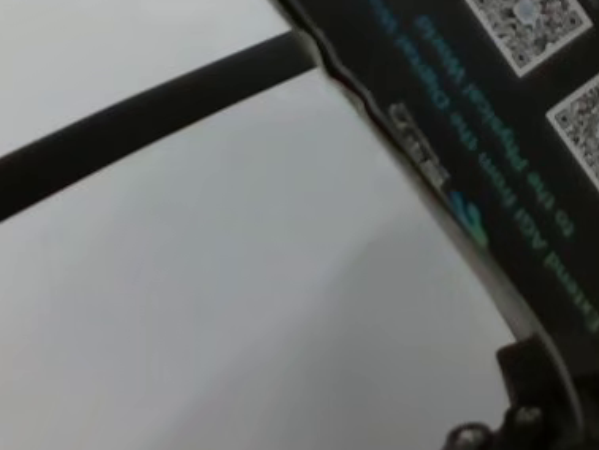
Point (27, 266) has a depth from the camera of 26.6 cm.
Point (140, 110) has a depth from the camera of 29.6 cm.
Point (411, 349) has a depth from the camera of 30.5 cm.
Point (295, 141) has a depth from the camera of 31.4 cm.
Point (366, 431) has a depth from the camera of 29.2 cm.
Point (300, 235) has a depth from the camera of 30.5 cm.
